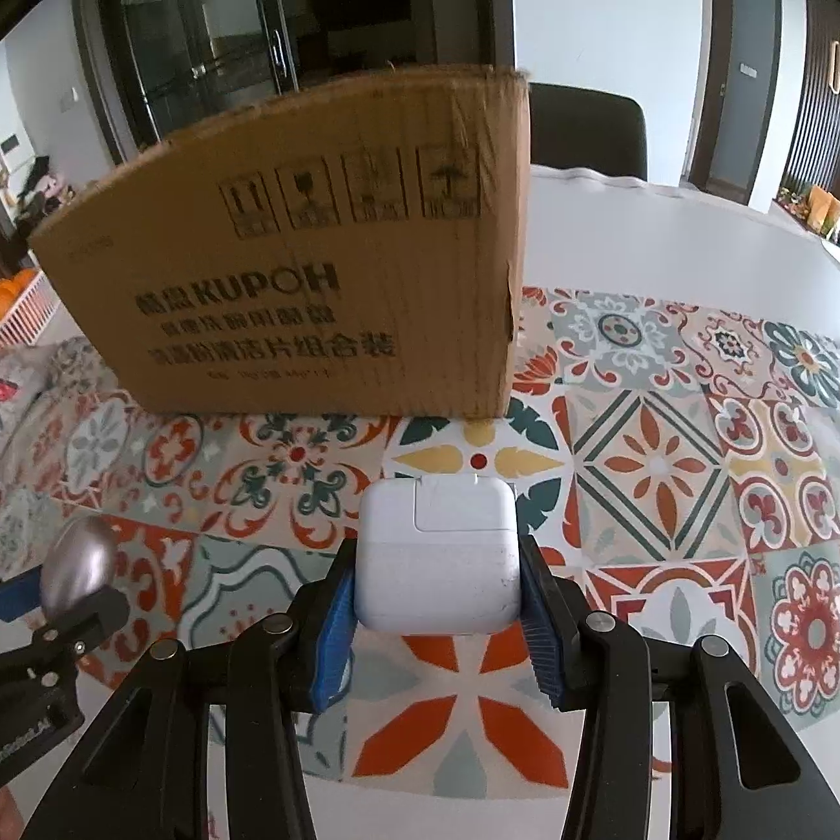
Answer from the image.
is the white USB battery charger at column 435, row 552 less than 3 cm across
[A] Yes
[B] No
B
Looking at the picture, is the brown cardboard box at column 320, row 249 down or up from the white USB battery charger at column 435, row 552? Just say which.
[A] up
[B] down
A
